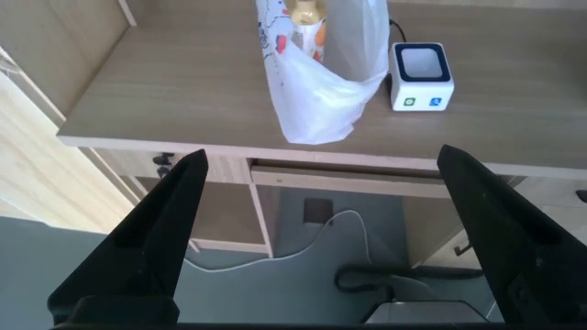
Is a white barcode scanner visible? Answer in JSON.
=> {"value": true}
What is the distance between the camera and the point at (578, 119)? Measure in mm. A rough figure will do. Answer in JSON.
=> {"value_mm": 506}
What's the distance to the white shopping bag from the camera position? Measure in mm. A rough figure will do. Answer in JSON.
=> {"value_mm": 376}
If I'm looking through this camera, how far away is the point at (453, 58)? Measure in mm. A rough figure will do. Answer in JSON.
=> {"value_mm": 602}
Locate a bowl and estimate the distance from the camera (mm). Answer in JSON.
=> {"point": null, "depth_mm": null}
